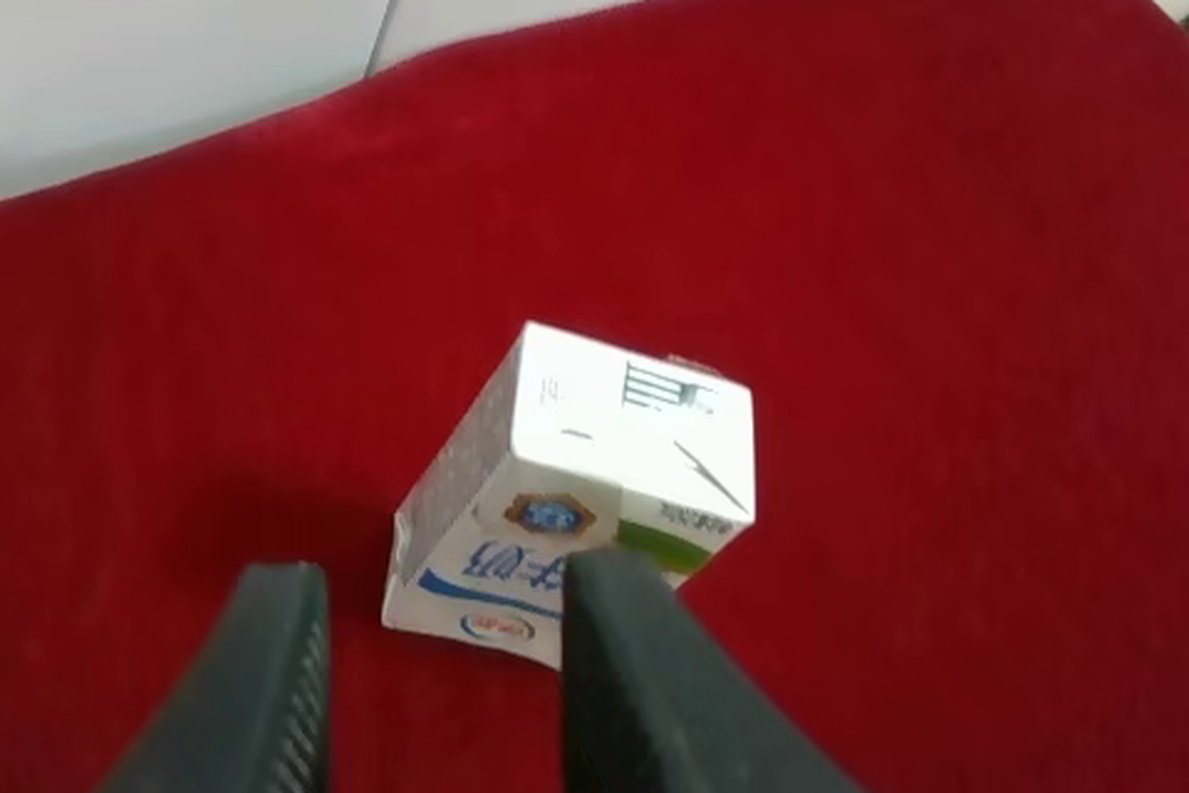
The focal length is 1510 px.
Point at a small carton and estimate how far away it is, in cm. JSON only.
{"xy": [590, 444], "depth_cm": 36.6}
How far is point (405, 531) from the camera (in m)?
0.437
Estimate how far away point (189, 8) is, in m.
0.503
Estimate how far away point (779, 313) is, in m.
0.558
